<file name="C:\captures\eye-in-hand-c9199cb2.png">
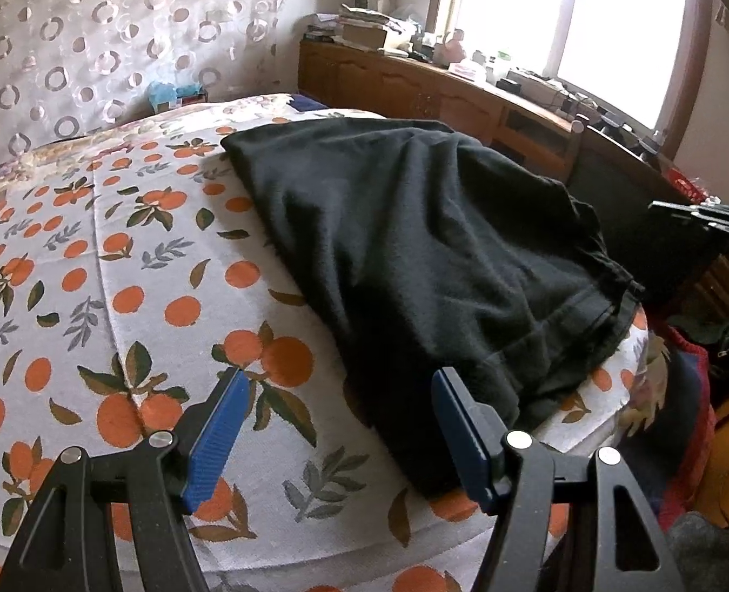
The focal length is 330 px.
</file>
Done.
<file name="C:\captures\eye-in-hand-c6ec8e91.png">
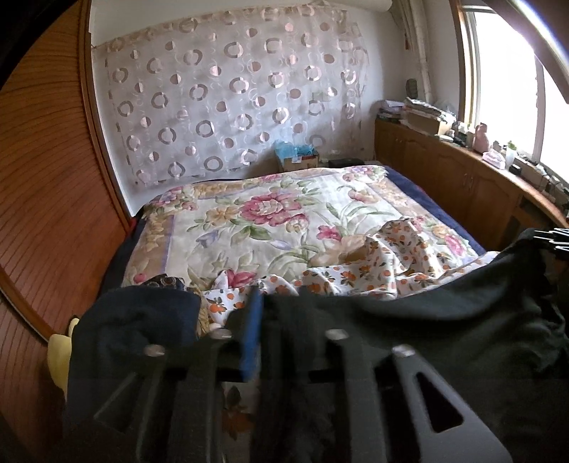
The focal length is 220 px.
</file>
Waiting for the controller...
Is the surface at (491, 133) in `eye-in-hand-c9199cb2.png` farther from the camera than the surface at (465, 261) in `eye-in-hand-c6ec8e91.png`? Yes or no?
yes
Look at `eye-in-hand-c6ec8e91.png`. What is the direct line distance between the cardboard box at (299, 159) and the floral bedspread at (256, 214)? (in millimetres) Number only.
916
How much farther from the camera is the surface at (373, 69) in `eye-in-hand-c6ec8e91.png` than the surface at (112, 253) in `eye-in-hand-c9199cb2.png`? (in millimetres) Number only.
1221
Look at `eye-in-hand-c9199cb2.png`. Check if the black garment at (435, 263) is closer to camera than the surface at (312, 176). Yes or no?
yes
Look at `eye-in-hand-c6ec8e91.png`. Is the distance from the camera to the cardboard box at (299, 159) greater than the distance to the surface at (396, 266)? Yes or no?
yes
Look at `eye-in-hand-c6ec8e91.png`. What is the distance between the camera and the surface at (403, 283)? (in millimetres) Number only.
487
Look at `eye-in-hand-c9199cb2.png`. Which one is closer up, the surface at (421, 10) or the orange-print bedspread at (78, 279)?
orange-print bedspread at (78, 279)
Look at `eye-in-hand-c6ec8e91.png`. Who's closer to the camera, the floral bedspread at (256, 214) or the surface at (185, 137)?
floral bedspread at (256, 214)
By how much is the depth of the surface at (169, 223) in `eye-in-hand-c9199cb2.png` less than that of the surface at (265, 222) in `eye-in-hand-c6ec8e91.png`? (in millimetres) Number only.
631
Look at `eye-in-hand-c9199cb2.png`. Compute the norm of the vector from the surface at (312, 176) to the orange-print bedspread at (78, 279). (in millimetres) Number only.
189
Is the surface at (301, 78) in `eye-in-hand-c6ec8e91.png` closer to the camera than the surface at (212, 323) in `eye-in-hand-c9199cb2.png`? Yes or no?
no
